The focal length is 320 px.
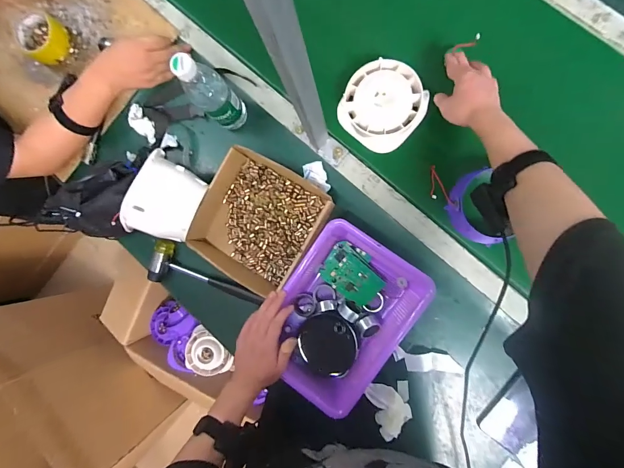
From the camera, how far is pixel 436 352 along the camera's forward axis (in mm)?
561

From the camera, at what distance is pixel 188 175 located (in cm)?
54.5

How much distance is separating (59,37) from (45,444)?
0.905 m

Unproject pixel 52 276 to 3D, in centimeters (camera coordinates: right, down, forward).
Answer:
(-111.7, 18.5, 138.9)

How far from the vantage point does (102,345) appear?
1098mm

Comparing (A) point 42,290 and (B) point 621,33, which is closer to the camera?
(B) point 621,33

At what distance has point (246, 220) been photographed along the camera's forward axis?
0.606 metres

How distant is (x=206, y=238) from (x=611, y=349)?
22.83 inches

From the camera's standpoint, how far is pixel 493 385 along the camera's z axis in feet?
1.777

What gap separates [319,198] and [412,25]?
420mm

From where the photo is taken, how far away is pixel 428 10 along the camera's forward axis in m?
0.635

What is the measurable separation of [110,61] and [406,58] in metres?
0.580

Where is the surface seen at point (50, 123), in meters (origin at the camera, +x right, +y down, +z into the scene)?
(-0.522, -0.221, 0.645)

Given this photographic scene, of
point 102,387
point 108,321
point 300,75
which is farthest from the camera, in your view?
point 108,321

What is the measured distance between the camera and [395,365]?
1.898ft

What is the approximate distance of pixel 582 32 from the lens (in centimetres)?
53.0

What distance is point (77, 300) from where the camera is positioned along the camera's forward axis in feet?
3.640

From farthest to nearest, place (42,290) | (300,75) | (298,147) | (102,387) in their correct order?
(42,290)
(102,387)
(298,147)
(300,75)

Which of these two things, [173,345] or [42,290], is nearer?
[173,345]

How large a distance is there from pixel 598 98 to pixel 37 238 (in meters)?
1.793

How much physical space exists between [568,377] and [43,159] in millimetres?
888

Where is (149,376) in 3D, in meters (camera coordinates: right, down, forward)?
(-0.556, 0.489, 1.105)

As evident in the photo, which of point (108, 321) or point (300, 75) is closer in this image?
point (300, 75)
